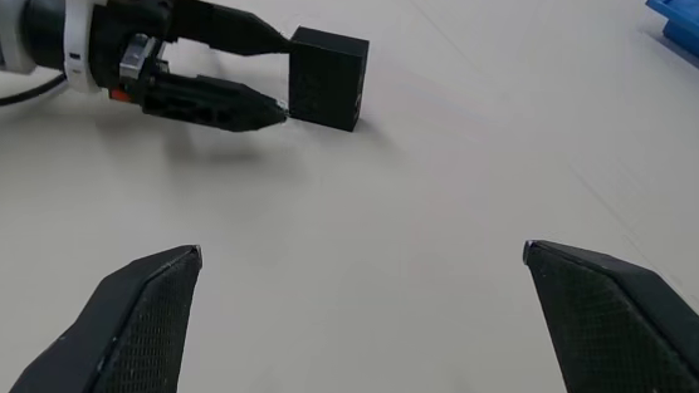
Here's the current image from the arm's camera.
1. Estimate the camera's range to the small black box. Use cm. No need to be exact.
About 29 cm
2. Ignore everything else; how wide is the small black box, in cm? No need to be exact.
About 4 cm
